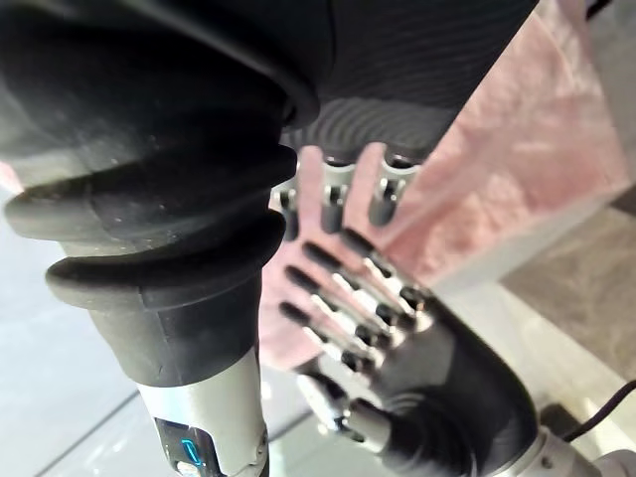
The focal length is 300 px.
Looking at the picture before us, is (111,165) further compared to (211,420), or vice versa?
(211,420)

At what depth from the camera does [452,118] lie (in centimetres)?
8.6

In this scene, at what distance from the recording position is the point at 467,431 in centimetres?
17.6

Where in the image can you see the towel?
(538, 149)

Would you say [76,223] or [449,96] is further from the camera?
[449,96]

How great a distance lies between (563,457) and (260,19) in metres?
0.256

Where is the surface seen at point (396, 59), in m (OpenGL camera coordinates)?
(0.017, 0.039, -0.061)

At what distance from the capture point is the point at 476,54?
0.061 meters

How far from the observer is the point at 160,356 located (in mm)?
70

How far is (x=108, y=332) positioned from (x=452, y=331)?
7.43 inches

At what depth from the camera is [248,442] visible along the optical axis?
9.5 centimetres

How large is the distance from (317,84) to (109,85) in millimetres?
40

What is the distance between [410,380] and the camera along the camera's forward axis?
19.4 centimetres

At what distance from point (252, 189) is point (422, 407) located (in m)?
0.184

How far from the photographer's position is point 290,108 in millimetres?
64

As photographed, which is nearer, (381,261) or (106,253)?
(106,253)

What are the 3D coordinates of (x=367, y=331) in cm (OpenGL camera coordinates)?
(4.1, -5.7, -21.5)

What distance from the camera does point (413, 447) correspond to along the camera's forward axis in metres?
0.171
